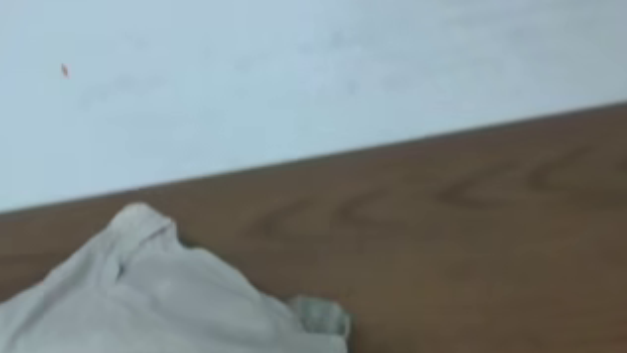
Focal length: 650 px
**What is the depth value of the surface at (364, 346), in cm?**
Around 56.0 centimetres.

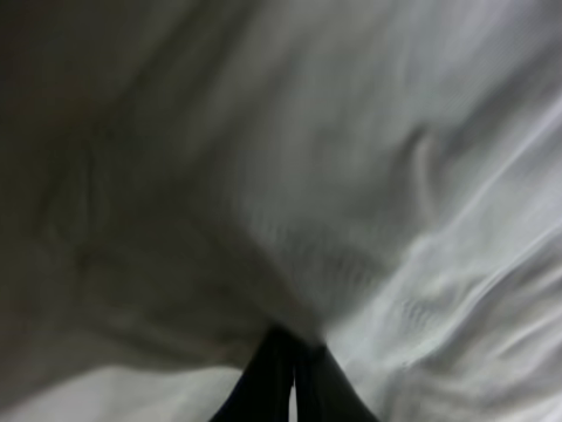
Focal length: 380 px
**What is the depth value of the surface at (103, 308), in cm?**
Around 8.3 centimetres.

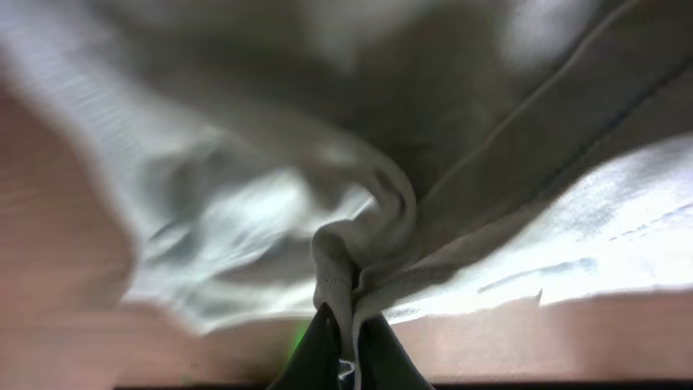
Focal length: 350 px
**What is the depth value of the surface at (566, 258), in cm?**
Around 12.4 centimetres.

